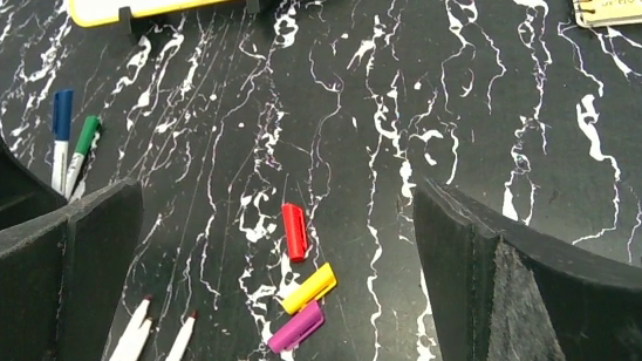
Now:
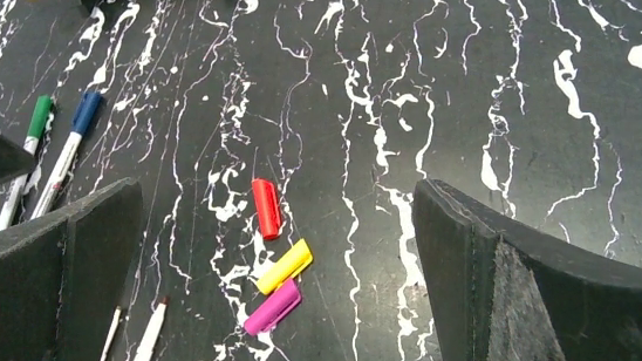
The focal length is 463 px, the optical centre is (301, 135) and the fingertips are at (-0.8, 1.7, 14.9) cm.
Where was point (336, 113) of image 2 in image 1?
[365, 144]
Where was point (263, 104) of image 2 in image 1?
[295, 133]
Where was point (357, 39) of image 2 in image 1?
[387, 76]
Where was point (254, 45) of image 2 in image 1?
[289, 77]
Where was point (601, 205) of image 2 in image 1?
[620, 246]
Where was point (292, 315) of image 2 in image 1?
[314, 336]
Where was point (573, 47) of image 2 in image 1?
[596, 92]
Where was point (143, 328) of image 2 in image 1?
[172, 340]
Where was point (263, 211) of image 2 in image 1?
[291, 234]
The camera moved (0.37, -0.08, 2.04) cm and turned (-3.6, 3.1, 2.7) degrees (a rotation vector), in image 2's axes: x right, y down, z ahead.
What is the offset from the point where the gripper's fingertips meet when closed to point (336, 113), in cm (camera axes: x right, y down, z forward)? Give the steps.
In image 1: (365, 144)
Lens distortion: small
With the camera's turn undone = (365, 144) rotated by (3.6, -3.1, -2.7) degrees = (339, 113)
Disparity in x = 339 − 336 = 3 px, too small to triangulate
Estimated depth ≈ 34.4 cm
Right of the camera = (x − centre x) × depth ÷ focal length = (336 − 301) × 34.4 ÷ 463 = 2.6 cm
Down from the camera = (y − centre y) × depth ÷ focal length = (113 − 135) × 34.4 ÷ 463 = -1.6 cm
From the fingertips = (right, down, depth) − fingertips = (2.6, -1.6, 34.4) − (-0.8, 1.7, 14.9) = (3.4, -3.3, 19.5) cm
Between the fingers? no
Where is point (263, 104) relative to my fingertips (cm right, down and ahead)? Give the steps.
In image 1: (295, 133)
Lens distortion: small
With the camera's turn undone = (295, 133) rotated by (3.6, -3.1, -2.7) degrees = (269, 105)
Disparity in x = 269 − 263 = 6 px, too small to triangulate
Estimated depth ≈ 36.5 cm
Right of the camera = (x − centre x) × depth ÷ focal length = (263 − 301) × 36.5 ÷ 463 = -3.0 cm
Down from the camera = (y − centre y) × depth ÷ focal length = (104 − 135) × 36.5 ÷ 463 = -2.4 cm
From the fingertips = (right, down, depth) − fingertips = (-3.0, -2.4, 36.5) − (-0.8, 1.7, 14.9) = (-2.2, -4.1, 21.6) cm
Between the fingers? no
